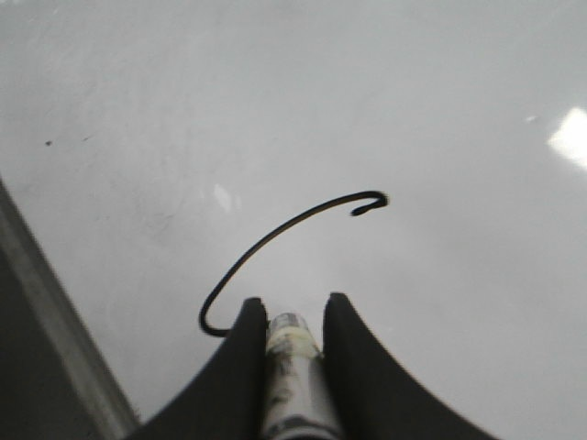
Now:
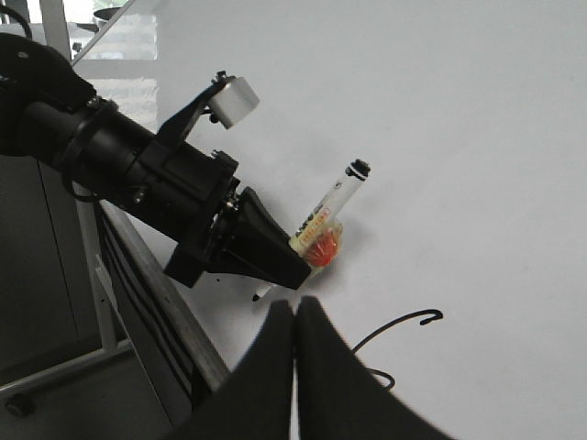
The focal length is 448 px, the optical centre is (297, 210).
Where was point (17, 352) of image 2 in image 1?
out of view
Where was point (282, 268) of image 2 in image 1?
moved
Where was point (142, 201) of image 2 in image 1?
moved
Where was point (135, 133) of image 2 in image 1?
moved
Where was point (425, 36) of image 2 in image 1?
out of view
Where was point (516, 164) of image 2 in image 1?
out of view
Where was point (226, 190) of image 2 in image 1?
moved
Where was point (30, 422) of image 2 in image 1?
out of view
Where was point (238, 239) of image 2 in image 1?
moved
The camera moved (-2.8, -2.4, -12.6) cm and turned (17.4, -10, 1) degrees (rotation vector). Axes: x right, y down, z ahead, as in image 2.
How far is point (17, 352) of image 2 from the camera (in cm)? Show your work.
Match in image 1: out of view, so can't triangulate
Depth ≈ 126.7 cm
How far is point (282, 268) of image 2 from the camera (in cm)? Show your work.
Match in image 1: it moved, so can't triangulate
Depth ≈ 33.4 cm
